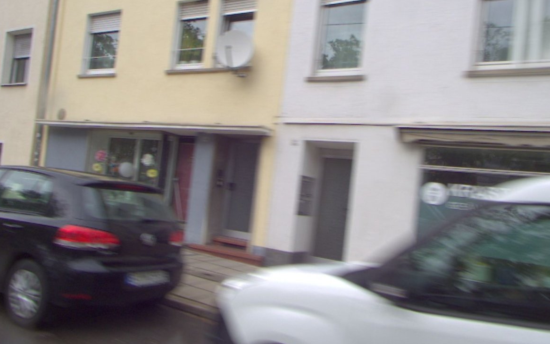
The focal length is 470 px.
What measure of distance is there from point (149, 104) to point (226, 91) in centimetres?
213

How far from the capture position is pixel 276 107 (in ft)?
29.0

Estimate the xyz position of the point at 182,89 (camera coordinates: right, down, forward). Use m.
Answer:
(-2.00, -1.69, 10.07)

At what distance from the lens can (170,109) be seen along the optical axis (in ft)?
33.4

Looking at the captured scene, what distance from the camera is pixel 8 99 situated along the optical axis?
13.1 m

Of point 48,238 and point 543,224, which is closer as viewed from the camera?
point 543,224

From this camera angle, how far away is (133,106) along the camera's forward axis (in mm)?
10784

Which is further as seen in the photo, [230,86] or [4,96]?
[4,96]

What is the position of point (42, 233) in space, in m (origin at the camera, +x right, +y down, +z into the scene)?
(-2.14, 0.55, 4.24)

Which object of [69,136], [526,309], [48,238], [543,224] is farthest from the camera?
[69,136]

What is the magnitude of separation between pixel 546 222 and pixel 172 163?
912 centimetres

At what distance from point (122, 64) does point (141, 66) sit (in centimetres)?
65

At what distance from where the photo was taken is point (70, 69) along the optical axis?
39.5ft

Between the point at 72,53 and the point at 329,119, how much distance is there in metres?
7.48

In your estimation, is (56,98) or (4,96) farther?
(4,96)

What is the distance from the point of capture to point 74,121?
11109 mm

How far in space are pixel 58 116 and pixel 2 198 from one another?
7.76 metres

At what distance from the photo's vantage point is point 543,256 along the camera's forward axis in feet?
6.53

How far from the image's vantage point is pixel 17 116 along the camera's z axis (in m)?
12.8

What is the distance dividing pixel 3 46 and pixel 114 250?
465 inches

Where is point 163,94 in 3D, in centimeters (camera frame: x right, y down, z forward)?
(-246, -163, 1032)

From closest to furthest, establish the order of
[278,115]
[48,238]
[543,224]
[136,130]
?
[543,224] < [48,238] < [278,115] < [136,130]

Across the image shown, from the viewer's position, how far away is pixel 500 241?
7.13 feet
